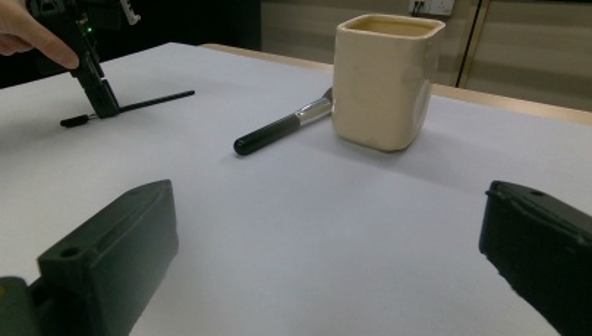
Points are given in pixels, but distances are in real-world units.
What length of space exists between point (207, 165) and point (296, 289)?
0.158 metres

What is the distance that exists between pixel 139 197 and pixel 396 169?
0.814 ft

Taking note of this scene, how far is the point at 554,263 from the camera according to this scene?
6.5cm

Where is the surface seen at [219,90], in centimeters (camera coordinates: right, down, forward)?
(-10.9, -11.0, 45.3)

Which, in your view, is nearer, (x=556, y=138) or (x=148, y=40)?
(x=556, y=138)

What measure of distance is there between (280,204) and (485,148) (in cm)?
21.6

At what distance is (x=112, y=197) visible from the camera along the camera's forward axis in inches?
10.48

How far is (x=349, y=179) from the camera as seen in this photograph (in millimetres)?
279

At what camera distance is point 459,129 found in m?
0.347

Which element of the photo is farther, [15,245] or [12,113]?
[12,113]

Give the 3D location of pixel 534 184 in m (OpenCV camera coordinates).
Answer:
(0.203, 0.014, 0.267)

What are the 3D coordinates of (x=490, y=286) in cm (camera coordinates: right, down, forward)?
(11.7, 7.2, 18.9)

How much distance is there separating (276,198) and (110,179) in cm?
15.4

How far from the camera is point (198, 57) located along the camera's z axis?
0.587m

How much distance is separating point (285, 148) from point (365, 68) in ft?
0.359

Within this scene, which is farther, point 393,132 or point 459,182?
point 393,132

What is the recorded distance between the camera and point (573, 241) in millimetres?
60

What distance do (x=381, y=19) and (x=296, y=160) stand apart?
16.6 cm

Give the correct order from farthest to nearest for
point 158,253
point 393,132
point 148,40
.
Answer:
point 148,40, point 393,132, point 158,253

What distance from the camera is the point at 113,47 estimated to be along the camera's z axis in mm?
938

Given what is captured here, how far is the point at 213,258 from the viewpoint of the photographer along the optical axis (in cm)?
21.3

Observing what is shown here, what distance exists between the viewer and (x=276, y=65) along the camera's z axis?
0.542 m

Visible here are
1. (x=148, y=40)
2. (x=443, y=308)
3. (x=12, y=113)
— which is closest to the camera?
(x=443, y=308)
